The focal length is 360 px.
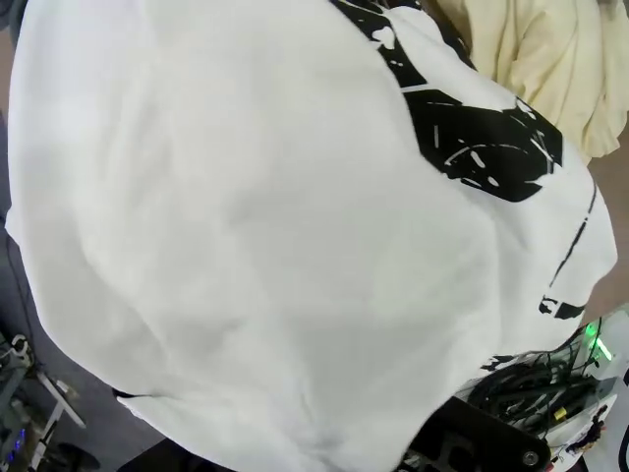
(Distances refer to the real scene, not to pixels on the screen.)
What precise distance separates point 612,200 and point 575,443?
88.3cm

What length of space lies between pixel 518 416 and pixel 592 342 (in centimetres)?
27.6

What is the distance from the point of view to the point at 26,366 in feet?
4.647

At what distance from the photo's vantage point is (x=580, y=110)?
0.252 m

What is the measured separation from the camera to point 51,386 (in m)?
1.549

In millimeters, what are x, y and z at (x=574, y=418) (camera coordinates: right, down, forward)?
(800, 554, 766)

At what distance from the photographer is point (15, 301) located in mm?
1318

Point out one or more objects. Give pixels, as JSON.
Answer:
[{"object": "white T-shirt", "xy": [257, 237]}]

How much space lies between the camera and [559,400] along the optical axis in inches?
30.13

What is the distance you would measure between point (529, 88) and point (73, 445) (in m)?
3.086

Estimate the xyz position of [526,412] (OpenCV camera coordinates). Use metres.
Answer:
(0.579, 0.475, 0.755)

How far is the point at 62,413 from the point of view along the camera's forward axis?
1.706 m

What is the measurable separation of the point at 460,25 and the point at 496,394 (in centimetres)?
73.4

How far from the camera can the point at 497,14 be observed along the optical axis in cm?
21.7

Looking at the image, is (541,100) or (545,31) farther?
(541,100)

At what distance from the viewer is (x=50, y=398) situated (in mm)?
1633
